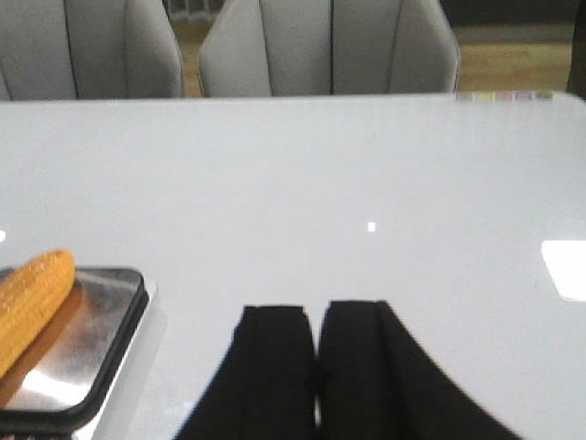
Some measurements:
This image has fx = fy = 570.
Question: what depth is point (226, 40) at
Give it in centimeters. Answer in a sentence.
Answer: The distance between the lens and point (226, 40) is 105.7 cm.

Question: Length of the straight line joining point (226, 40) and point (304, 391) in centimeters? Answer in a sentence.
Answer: In the real scene, point (226, 40) and point (304, 391) are separated by 104.5 cm, point to point.

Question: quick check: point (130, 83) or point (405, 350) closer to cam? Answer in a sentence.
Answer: Weighing point (130, 83) against point (405, 350) for camera distance, the nearer is point (405, 350).

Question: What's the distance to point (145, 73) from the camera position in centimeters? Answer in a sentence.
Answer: The distance between the lens and point (145, 73) is 108.5 cm.

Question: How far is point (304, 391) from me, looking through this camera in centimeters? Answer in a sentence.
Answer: Point (304, 391) sits 8.5 cm from the camera.

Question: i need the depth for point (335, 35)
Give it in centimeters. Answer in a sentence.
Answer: The camera sees point (335, 35) at a depth of 110.6 cm.

